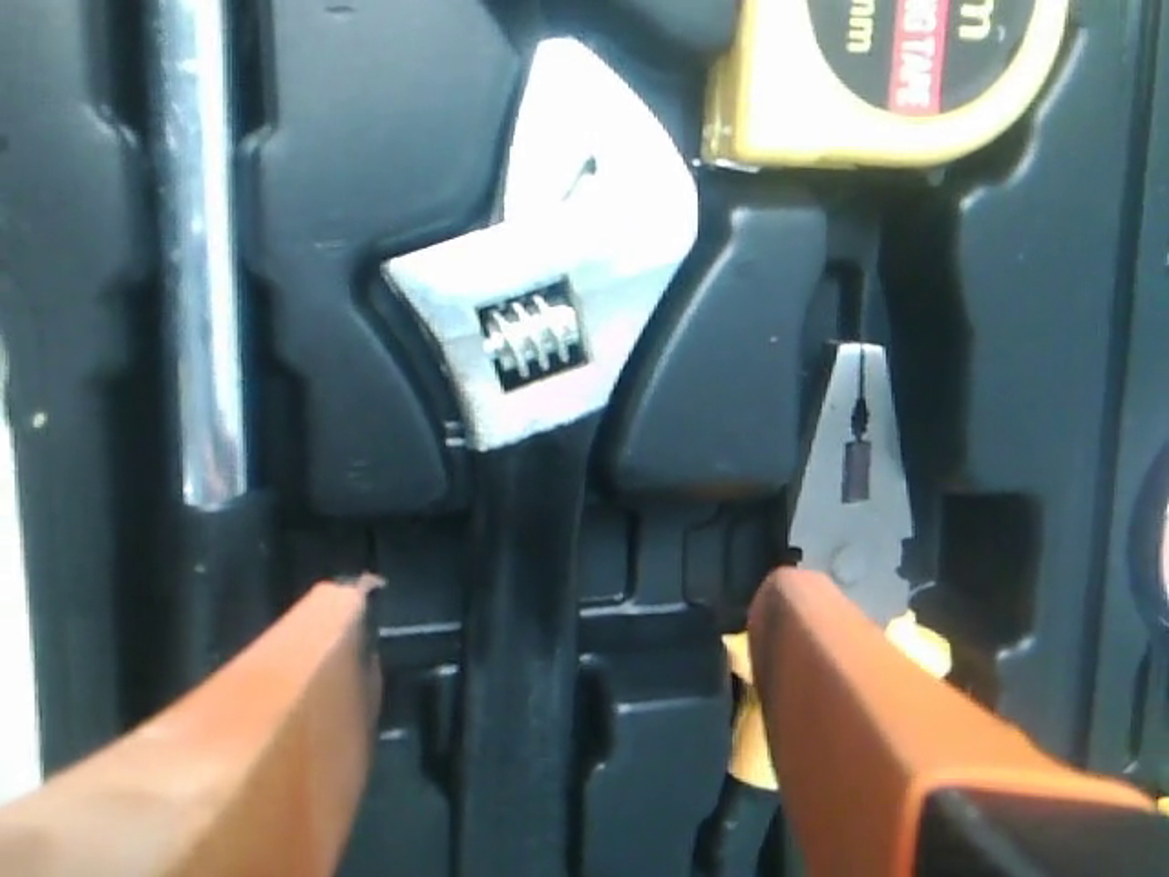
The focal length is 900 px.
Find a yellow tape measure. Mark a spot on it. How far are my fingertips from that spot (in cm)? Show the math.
Where the fingertips would meet: pixel (577, 638), depth ≈ 12.0 cm
Yellow tape measure: pixel (826, 83), depth ≈ 14.3 cm
Ahead = object depth - fingertip depth = 14.3 - 12.0 = 2.3 cm
Right of the fingertips ≈ 3.9 cm
Down from the fingertips ≈ -8.2 cm
Distance = sqrt(ahead^2 + right^2 + down^2) = sqrt(2.3^2 + 3.9^2 + (-8.2)^2) = 9.4 cm
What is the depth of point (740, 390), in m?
0.15
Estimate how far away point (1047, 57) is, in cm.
15.1
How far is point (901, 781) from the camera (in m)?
0.08
